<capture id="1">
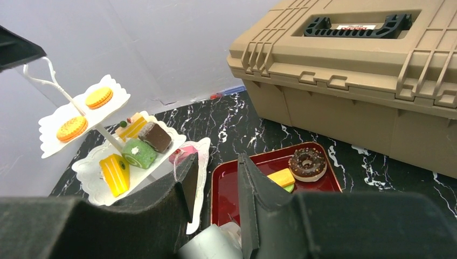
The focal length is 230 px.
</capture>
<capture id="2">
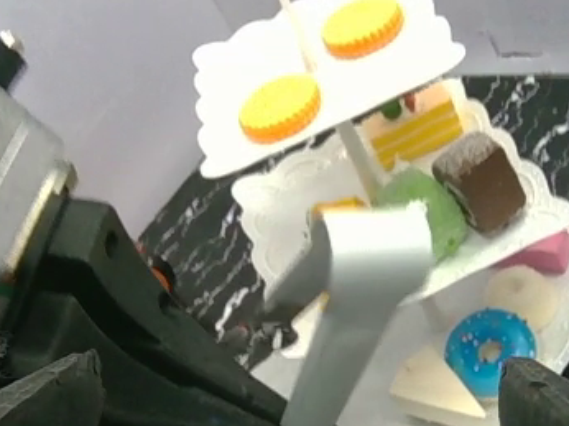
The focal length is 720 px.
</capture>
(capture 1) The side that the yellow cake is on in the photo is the left.
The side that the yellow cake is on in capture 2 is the right.
